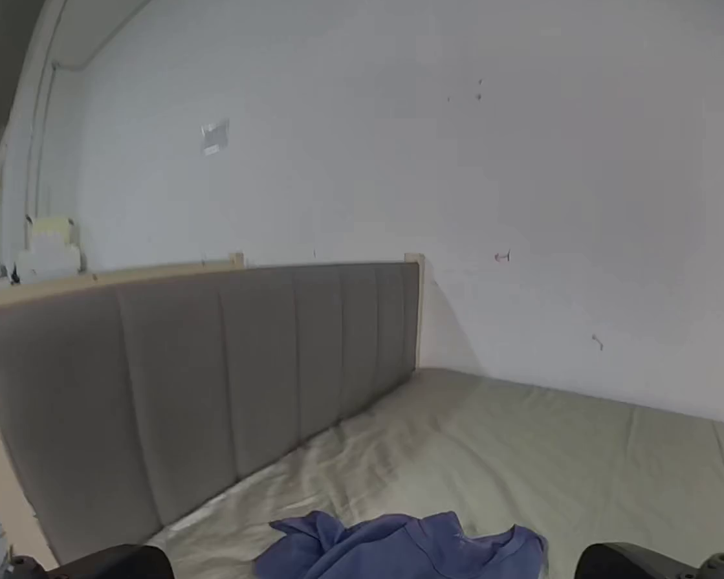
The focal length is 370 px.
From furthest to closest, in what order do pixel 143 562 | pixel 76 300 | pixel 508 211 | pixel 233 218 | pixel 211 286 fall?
pixel 233 218
pixel 508 211
pixel 211 286
pixel 76 300
pixel 143 562

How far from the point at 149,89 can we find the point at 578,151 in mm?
2444

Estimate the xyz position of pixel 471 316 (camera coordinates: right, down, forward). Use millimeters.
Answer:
(359, 80, 1167)

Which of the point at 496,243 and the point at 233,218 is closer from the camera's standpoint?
the point at 496,243

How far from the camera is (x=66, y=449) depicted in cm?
29.4

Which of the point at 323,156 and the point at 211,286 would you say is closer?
the point at 211,286

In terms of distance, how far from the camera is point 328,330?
0.74 m

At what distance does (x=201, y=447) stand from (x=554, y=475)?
609 millimetres

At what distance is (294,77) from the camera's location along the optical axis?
1.45 m

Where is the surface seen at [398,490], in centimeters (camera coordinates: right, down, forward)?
(5.8, 32.1, 52.8)

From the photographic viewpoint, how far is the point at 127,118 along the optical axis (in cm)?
213.7

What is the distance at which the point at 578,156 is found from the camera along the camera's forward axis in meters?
0.96

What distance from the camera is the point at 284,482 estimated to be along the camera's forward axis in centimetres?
53.8

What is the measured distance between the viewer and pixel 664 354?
0.85 metres

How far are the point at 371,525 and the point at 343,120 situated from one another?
1.36m

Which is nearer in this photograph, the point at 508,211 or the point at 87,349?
the point at 87,349

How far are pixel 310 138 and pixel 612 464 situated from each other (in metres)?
1.48

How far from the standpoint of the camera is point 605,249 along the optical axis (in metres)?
0.94

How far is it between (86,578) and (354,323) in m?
0.79

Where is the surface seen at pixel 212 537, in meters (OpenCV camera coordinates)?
(-0.212, 0.326, 0.393)

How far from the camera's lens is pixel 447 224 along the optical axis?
119.1cm

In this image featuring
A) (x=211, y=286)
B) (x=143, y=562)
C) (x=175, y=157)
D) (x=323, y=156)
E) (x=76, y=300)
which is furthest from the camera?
(x=175, y=157)

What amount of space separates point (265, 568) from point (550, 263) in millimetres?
1067
